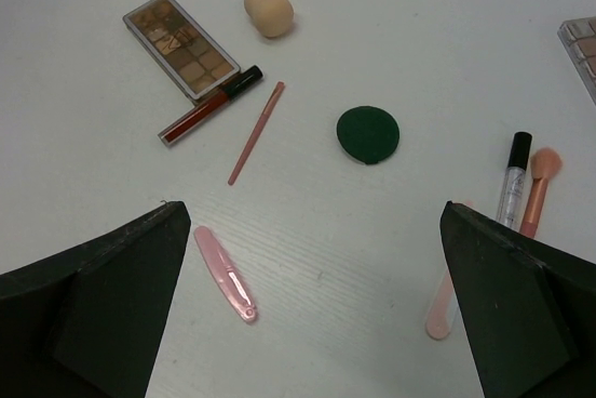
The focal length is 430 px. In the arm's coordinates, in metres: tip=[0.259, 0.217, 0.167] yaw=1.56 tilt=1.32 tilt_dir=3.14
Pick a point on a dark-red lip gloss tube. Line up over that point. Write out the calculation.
Dark-red lip gloss tube: at (211, 106)
Going straight down, the gripper lands at: (319, 290)
Gap right in the picture ≈ -0.092 m
Gap up in the picture ≈ 0.148 m
Picture right, in the arm's axes = (cos(yaw), sin(yaw)) = (cos(1.56), sin(1.56)) = (0.011, 1.000)
Picture up, in the arm's axes = (-sin(yaw), cos(yaw)) = (-1.000, 0.011)
Move = gap right × picture right + gap up × picture up = -0.092 × (0.011, 1.000) + 0.148 × (-1.000, 0.011) = (-0.149, -0.090) m
Target = tip + move = (0.259, 0.217) + (-0.149, -0.090) = (0.110, 0.127) m
Distance to move = √((-0.149)² + (-0.090)²) = 0.174 m
Lined up before the move (within 0.02 m)? 0.174 ≥ 0.02, so no
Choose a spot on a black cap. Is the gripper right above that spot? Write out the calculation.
Black cap: at (519, 151)
Going straight down, the gripper lands at: (319, 290)
Gap right in the picture ≈ 0.158 m
Gap up in the picture ≈ 0.103 m
Picture right, in the arm's axes = (cos(yaw), sin(yaw)) = (cos(1.56), sin(1.56)) = (0.011, 1.000)
Picture up, in the arm's axes = (-sin(yaw), cos(yaw)) = (-1.000, 0.011)
Move = gap right × picture right + gap up × picture up = 0.158 × (0.011, 1.000) + 0.103 × (-1.000, 0.011) = (-0.101, 0.159) m
Target = tip + move = (0.259, 0.217) + (-0.101, 0.159) = (0.158, 0.376) m
Distance to move = √((-0.101)² + 0.159²) = 0.188 m
Lined up (within 0.02 m)? 0.188 ≥ 0.02, so no
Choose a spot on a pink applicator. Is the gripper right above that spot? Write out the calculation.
Pink applicator: at (543, 186)
Going straight down, the gripper lands at: (319, 290)
Gap right in the picture ≈ 0.171 m
Gap up in the picture ≈ 0.074 m
Picture right, in the arm's axes = (cos(yaw), sin(yaw)) = (cos(1.56), sin(1.56)) = (0.011, 1.000)
Picture up, in the arm's axes = (-sin(yaw), cos(yaw)) = (-1.000, 0.011)
Move = gap right × picture right + gap up × picture up = 0.171 × (0.011, 1.000) + 0.074 × (-1.000, 0.011) = (-0.072, 0.172) m
Target = tip + move = (0.259, 0.217) + (-0.072, 0.172) = (0.187, 0.389) m
Distance to move = √((-0.072)² + 0.172²) = 0.186 m
Lined up (within 0.02 m)? 0.186 ≥ 0.02, so no
